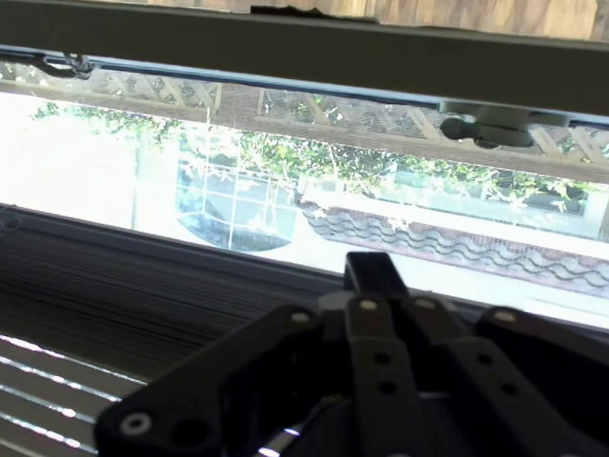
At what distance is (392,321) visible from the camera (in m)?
0.123

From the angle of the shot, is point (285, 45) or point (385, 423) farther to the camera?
point (285, 45)

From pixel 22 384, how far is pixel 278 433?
0.261 metres

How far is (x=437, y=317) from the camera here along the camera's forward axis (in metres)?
0.125

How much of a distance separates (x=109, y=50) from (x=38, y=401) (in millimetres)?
226

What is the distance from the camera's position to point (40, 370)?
293 mm

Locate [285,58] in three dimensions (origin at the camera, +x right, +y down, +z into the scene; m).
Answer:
(-0.011, -0.094, 0.268)

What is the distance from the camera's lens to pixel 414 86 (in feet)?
0.829

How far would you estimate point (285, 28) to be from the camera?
265mm

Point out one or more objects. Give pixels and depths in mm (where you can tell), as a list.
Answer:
- wooden fence [446,6]
- curtain railing [114,237]: 280 mm

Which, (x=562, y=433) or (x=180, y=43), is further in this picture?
(x=180, y=43)

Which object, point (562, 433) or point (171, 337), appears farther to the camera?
point (171, 337)

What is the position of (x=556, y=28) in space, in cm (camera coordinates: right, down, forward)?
(72.0, -57.6, 144.7)

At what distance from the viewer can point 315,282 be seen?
253 millimetres

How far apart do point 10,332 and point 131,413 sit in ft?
0.811

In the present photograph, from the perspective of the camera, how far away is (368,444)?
73 mm

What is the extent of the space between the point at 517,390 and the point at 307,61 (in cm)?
21.5

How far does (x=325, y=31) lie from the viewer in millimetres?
260
